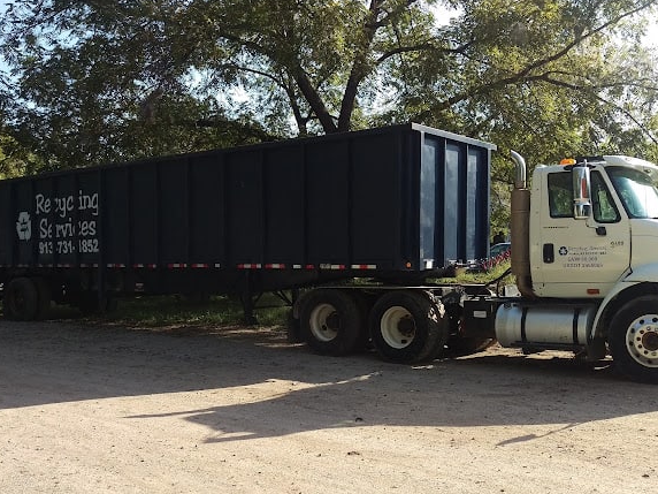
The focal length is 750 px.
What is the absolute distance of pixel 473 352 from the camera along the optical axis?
1120cm

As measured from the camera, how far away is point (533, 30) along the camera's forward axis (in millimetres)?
14335

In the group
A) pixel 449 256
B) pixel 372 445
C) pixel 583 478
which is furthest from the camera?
pixel 449 256

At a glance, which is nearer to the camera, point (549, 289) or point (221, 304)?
point (549, 289)

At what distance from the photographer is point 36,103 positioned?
1735 centimetres

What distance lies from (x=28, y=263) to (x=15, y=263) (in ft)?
1.72

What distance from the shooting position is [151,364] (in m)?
10.6

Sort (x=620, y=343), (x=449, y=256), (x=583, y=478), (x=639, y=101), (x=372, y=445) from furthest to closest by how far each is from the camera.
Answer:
(x=639, y=101) > (x=449, y=256) > (x=620, y=343) > (x=372, y=445) > (x=583, y=478)

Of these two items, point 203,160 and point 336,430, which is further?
point 203,160

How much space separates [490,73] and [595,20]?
2.21 meters

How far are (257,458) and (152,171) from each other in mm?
9035

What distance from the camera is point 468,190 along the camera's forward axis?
36.6 feet

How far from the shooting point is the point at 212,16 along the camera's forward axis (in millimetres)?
14861

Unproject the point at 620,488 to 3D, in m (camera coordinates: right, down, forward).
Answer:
(1.92, 1.59, 4.88)

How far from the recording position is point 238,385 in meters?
8.95

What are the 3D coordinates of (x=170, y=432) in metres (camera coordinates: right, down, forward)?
(-1.37, 1.61, 6.57)

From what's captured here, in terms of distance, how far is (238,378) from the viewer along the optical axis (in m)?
9.41

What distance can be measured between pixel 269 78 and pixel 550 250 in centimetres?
1074

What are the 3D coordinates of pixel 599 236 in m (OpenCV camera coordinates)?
(3.27, -0.12, 8.95)

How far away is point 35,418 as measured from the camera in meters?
7.14

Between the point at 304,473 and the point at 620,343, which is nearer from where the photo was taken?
the point at 304,473

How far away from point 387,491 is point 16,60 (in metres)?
16.0

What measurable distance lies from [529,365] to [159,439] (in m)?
5.58
